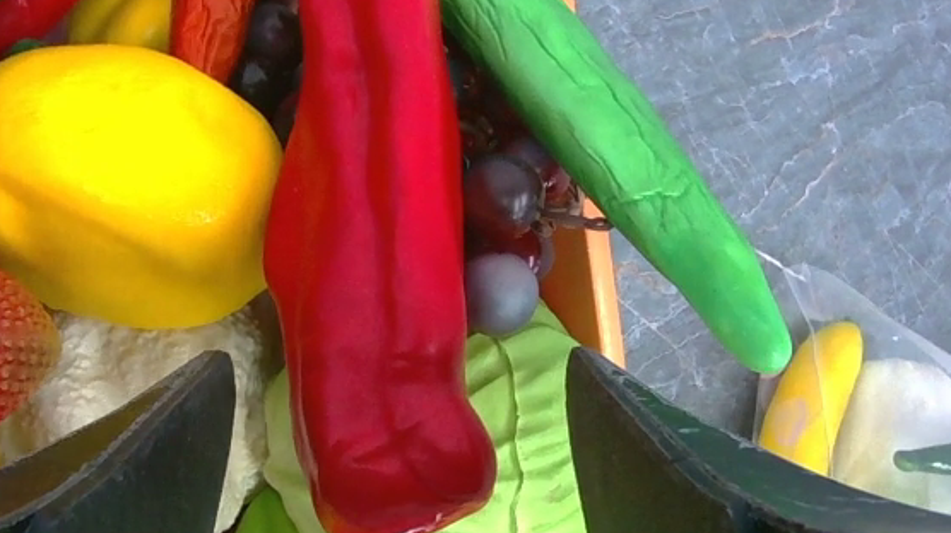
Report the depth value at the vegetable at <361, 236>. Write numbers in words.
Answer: Fifteen centimetres.
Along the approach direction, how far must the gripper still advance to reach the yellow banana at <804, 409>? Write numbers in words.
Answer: Eleven centimetres.
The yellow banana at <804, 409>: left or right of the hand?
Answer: Right.
